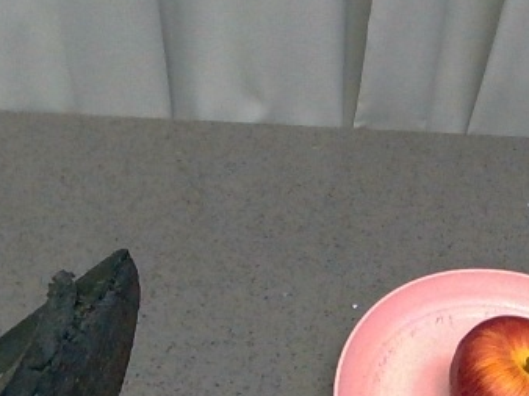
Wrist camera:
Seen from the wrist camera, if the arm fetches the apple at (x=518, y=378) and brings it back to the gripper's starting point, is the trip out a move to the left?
No.
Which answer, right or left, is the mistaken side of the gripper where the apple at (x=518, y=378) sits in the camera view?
Left.
